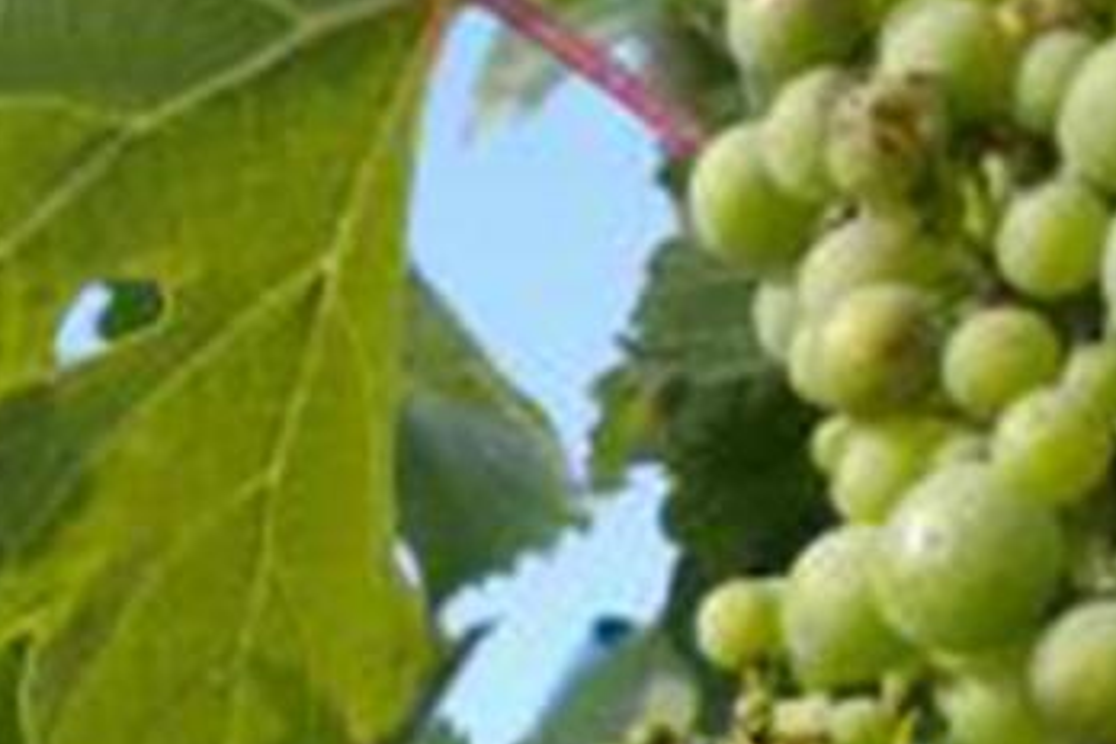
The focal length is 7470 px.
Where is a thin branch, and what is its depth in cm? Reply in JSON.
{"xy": [585, 59], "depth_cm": 64.5}
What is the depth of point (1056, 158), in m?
0.55
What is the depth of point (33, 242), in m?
0.68
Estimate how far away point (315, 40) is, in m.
0.68
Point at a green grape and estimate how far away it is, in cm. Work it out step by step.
Position in the image: (966, 562)
Edge pixels: (889, 617), (1047, 508)
Apparent size = √((1047 - 889)² + (617 - 508)²) = 192 px
True size ≈ 1.4 cm
Distance = focal length · true size / apparent size = 7470 · 1.4 / 192 = 54.5 cm
